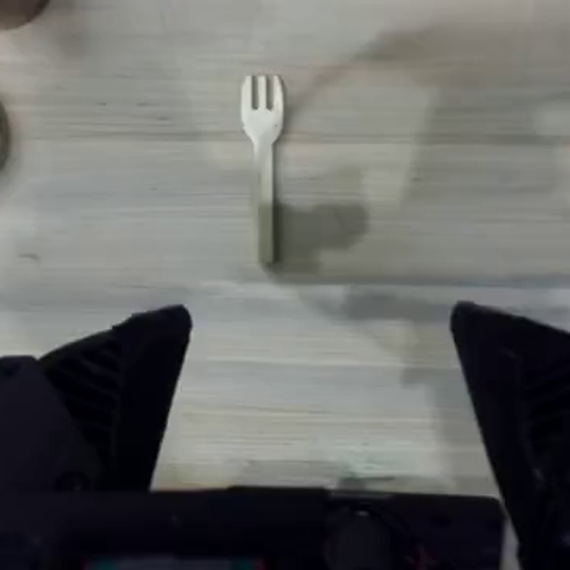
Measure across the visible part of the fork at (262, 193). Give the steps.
Real size ≈ 11.2 cm
Edge pixels: (262, 76), (262, 263)
Size in pixels = 263 − 76 = 187 px
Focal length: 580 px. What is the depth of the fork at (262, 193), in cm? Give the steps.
Distance from the camera = focal length × real size / size in pixels = 580 × 11.2 / 187 = 34.7 cm
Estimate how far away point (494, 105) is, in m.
0.333
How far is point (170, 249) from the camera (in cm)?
37.1
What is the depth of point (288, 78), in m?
0.337
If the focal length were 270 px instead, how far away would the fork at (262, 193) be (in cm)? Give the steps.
Distance from the camera = focal length × real size / size in pixels = 270 × 11.2 / 187 = 16.2 cm
